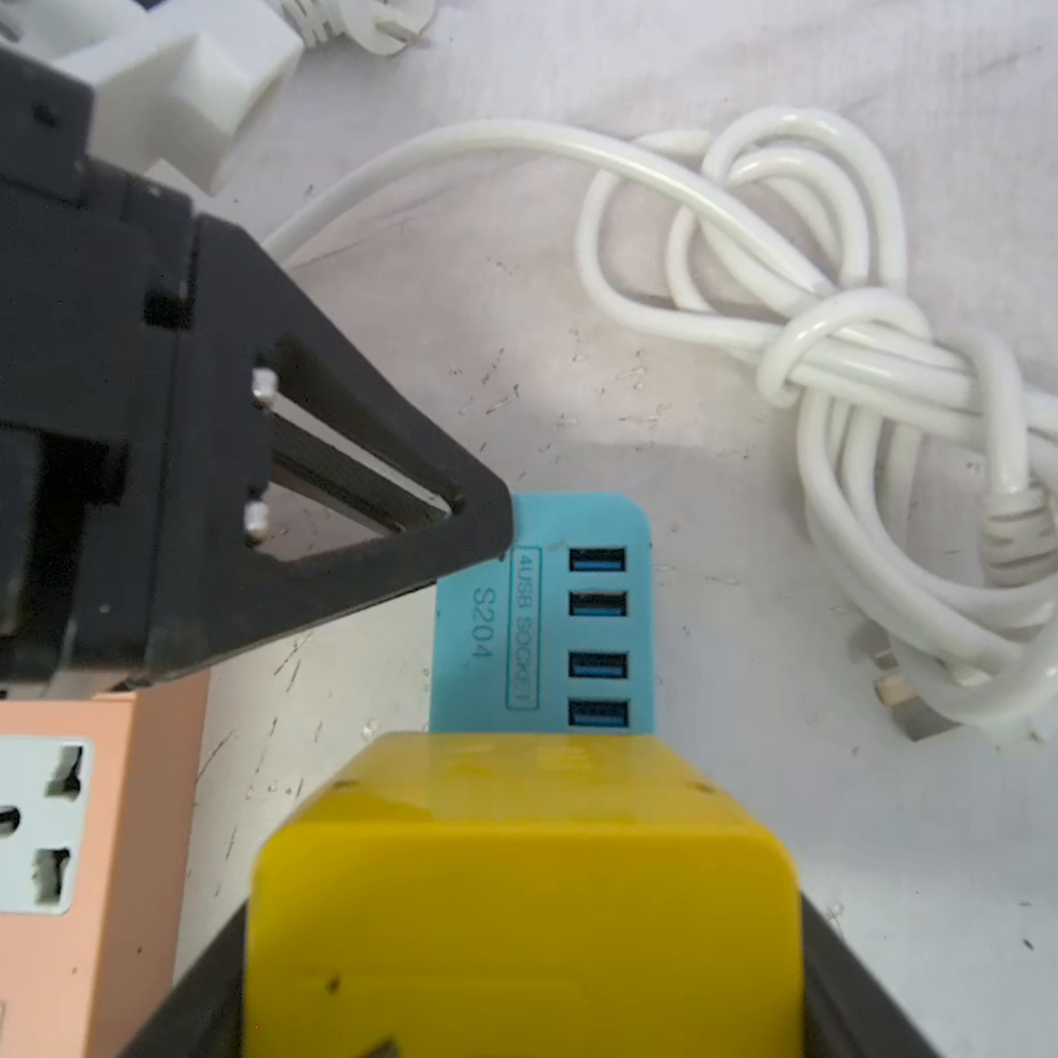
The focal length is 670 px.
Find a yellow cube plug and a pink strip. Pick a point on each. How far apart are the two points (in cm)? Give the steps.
Yellow cube plug: pixel (500, 827), depth ≈ 7.2 cm
Pink strip: pixel (25, 878), depth ≈ 14.6 cm
Offset across the image ≈ 11.3 cm
Depth offset = 14.6 − 7.2 = 7.4 cm
Total distance = √(offset across the image² + depth offset²) = √(11.3² + 7.4²) = 13.5 cm
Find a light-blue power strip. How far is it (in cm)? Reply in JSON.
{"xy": [542, 621], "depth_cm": 14.7}
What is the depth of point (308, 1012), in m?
0.070
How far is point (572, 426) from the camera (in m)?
0.193
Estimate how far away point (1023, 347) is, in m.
0.190
